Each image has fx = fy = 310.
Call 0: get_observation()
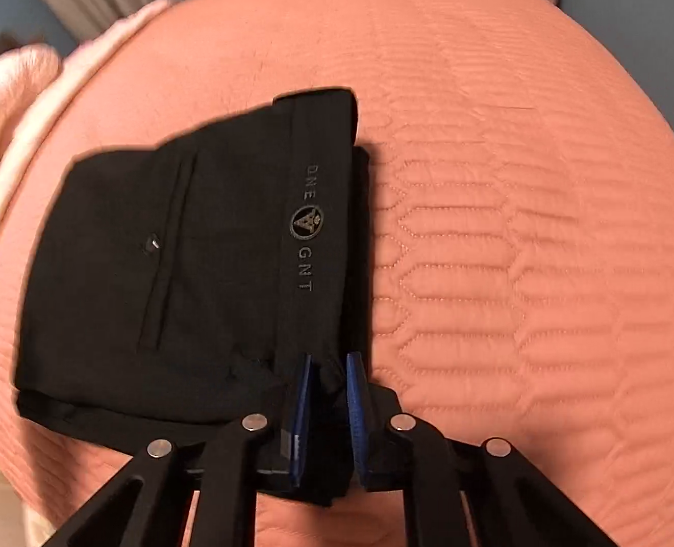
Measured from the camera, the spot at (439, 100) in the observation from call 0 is 0.20 meters away.
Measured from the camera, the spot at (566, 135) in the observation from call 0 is 0.17 meters away.
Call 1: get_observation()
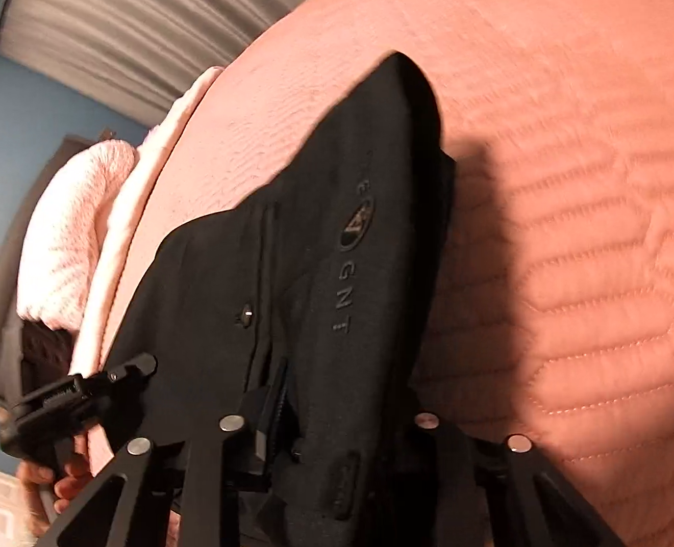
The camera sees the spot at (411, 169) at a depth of 0.09 meters.
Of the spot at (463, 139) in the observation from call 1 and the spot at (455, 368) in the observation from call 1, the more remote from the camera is the spot at (463, 139) in the observation from call 1.
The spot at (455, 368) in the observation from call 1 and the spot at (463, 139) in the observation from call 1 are 0.11 meters apart.
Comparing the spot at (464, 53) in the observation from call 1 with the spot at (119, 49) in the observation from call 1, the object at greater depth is the spot at (119, 49) in the observation from call 1.
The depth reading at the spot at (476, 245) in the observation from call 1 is 0.12 meters.
